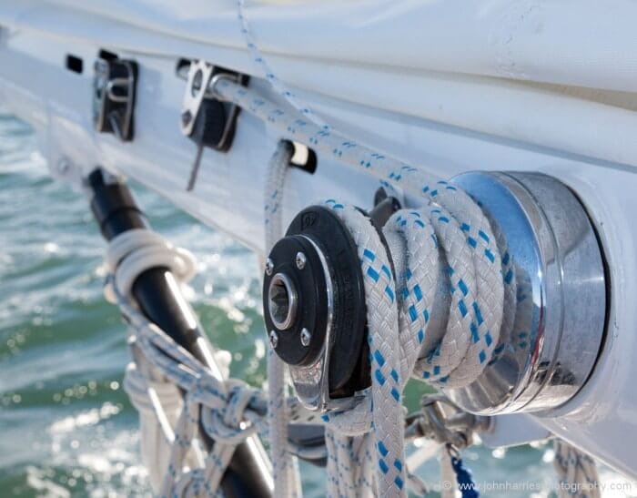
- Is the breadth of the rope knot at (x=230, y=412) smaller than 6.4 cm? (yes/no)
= Yes
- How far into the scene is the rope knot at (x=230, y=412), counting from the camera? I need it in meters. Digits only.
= 1.196
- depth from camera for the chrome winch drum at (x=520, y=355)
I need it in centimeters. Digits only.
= 78.2
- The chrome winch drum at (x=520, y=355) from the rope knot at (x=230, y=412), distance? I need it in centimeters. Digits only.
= 45.5
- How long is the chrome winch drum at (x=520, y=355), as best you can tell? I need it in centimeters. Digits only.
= 17.4
